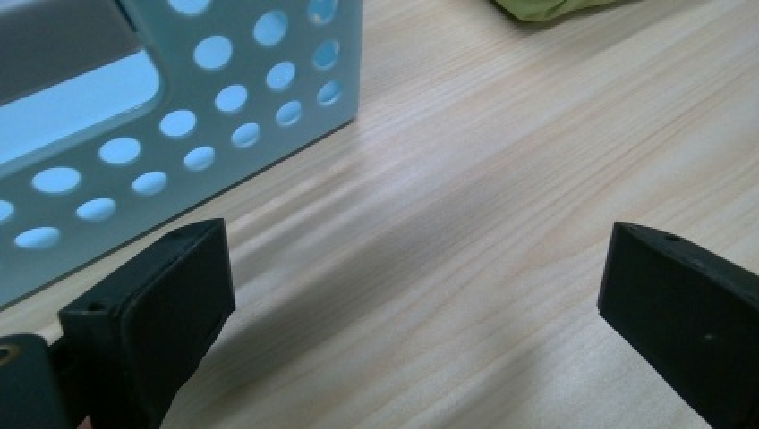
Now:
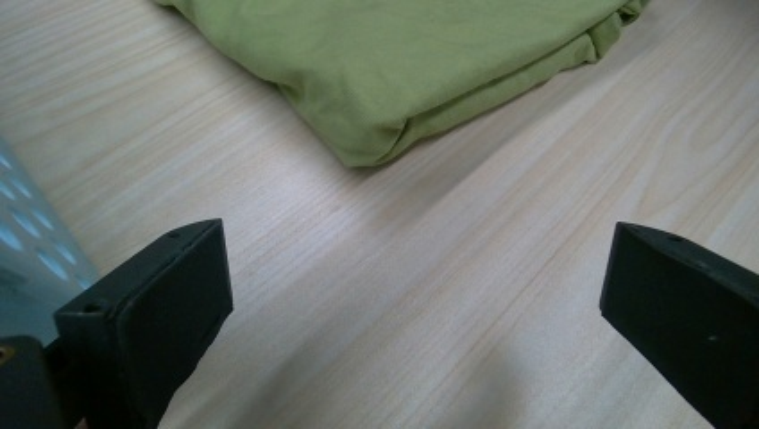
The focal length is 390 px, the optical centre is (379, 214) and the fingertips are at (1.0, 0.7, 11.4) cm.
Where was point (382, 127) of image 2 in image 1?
out of view
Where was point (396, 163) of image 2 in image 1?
[557, 26]
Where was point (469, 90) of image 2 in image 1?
out of view
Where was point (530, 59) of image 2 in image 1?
out of view
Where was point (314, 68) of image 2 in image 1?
out of view
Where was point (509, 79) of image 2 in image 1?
out of view
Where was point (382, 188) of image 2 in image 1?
[541, 43]
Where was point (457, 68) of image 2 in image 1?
out of view
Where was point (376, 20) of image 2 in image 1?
out of view
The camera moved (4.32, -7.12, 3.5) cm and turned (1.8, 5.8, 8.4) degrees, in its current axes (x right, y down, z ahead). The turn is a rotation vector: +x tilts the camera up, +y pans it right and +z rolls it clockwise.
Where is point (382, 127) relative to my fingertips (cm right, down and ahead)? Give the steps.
Same point in image 1: out of view, so can't triangulate
Depth by eye ≈ 12.5 cm
Right of the camera = (x - centre x) · depth / focal length = (382 - 379) · 12.5 / 390 = 0.1 cm
Down from the camera = (y - centre y) · depth / focal length = (127 - 214) · 12.5 / 390 = -2.8 cm
From the fingertips = (right, down, depth) - fingertips = (0.1, -2.8, 12.5) - (1.0, 0.7, 11.4) = (-0.9, -3.5, 1.1) cm
Would the fingertips close on that exact spot? no
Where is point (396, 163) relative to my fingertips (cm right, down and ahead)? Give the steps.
Same point in image 1: (557, 26)
Lens distortion: small
With the camera's turn undone = (557, 26) rotated by (-1.8, -5.8, -8.4) degrees = (483, 27)
Disparity in y = 27 - 163 = -136 px
Pixels from centre = 27 - 214 = -187 px
Depth = (focal length · move down - pixels from centre · move ahead) / disparity = (390 · (-7.12) - (-187) · 3.5) / (-136) = (-2776.8 - (-654.5)) / (-136) = -2122.3 / (-136) = 15.6 cm
Right of the camera = (x - centre x) · depth / focal length = (396 - 379) · 15.6 / 390 = 0.7 cm
Down from the camera = (y - centre y) · depth / focal length = (163 - 214) · 15.6 / 390 = -2.0 cm
From the fingertips = (right, down, depth) - fingertips = (0.7, -2.0, 15.6) - (1.0, 0.7, 11.4) = (-0.3, -2.7, 4.2) cm
Would the fingertips close on that exact spot? no
